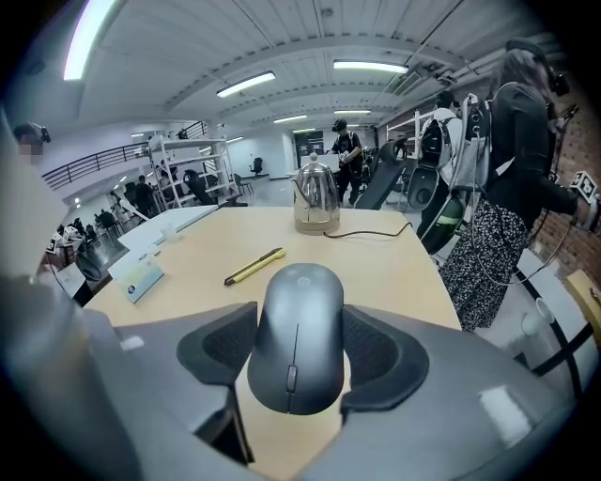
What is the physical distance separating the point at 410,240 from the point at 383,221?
13.4cm

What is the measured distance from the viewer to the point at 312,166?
397 millimetres

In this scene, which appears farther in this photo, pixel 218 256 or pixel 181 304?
pixel 218 256

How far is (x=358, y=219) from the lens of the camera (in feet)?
1.682

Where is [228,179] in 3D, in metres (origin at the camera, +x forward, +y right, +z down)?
(3.982, -2.217, -1.745)

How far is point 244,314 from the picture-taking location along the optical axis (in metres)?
0.078

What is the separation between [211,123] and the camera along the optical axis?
10.331ft

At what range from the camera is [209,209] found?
86.9 cm

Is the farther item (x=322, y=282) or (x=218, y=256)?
(x=218, y=256)

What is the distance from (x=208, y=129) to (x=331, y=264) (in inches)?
199.79

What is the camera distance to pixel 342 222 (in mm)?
502

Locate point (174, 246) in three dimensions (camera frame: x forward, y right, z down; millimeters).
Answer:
(479, -524, 44)

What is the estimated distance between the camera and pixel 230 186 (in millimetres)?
4012

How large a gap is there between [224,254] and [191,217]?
61.3 centimetres

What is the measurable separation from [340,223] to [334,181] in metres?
0.154

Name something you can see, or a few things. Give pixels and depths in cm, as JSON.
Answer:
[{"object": "computer mouse", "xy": [299, 333], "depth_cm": 8.0}]

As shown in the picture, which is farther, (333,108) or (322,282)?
(333,108)

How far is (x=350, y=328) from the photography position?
0.258 feet
